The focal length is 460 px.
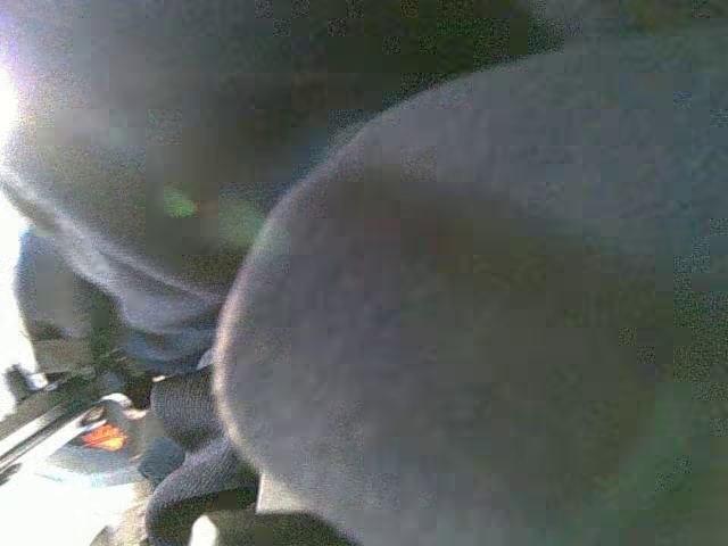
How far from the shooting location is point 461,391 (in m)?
0.074

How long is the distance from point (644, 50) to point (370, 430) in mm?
82

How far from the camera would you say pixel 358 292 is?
8.3cm

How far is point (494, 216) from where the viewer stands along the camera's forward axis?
84mm

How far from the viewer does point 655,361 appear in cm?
7.4

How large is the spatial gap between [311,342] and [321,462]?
0.066 feet

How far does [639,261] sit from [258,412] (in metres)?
0.070

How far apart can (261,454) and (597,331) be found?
6.1cm

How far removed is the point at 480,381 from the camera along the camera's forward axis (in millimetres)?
74

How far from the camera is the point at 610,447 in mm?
73

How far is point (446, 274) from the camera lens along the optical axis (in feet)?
0.261

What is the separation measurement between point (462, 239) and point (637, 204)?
3.0 centimetres

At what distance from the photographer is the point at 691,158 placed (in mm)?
76

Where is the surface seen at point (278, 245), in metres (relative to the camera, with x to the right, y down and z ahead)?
(-0.017, -0.004, 0.088)

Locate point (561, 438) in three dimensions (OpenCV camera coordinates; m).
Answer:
(0.031, 0.027, 0.072)

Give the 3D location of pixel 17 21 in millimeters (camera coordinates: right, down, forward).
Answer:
(-66, -47, 88)

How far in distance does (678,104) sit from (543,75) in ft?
0.076

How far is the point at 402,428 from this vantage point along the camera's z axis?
7.4 cm
